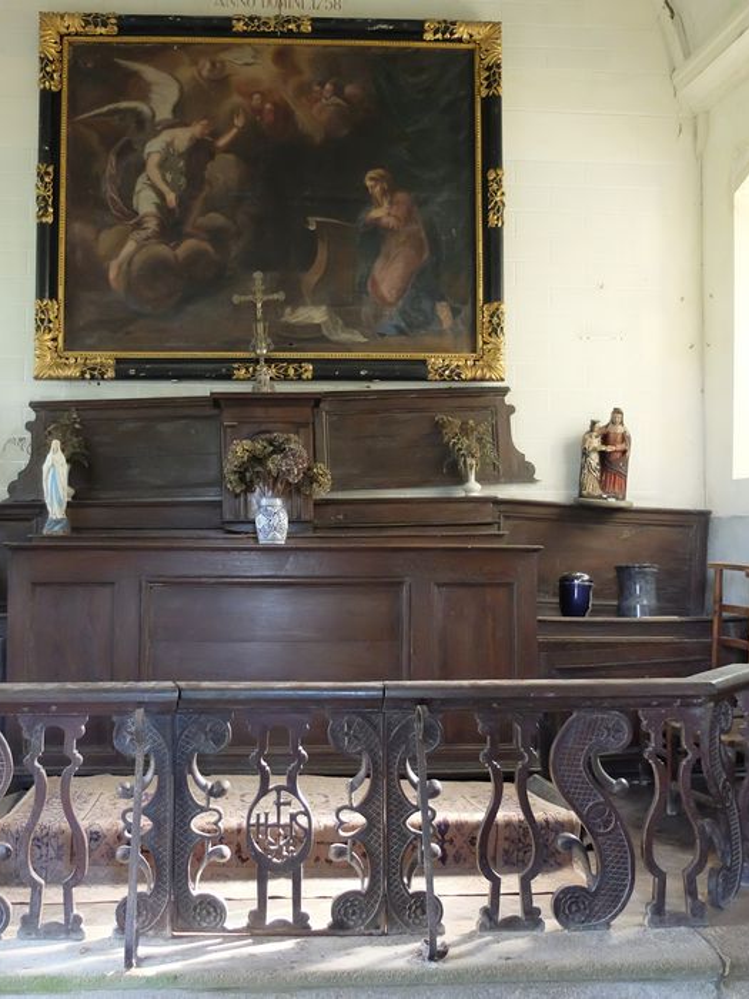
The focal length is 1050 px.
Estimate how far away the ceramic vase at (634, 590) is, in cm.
657.8
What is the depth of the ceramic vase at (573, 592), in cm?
644.5
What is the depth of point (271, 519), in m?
5.672
